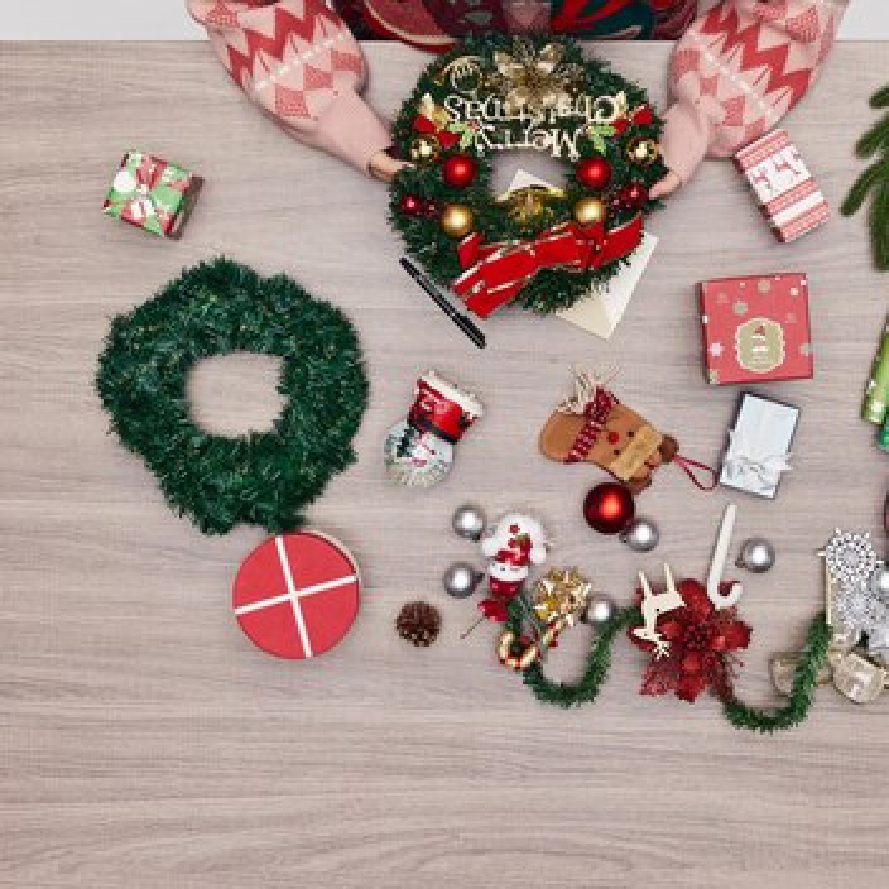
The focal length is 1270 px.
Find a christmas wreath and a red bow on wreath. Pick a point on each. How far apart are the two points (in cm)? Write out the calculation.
Christmas wreath: pixel (534, 215), depth ≈ 142.9 cm
Red bow on wreath: pixel (534, 258), depth ≈ 140.7 cm
Difference in the image plane ≈ 5.2 cm
Depth difference = 142.9 − 140.7 = 2.2 cm
Straight-line distance = √(difference in the image plane² + depth difference²) = √(5.2² + 2.2²) = 5.6 cm
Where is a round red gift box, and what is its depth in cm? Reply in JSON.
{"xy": [296, 594], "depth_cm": 150.0}
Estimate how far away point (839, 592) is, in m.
1.524
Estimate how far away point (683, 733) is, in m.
1.561
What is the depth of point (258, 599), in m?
1.506
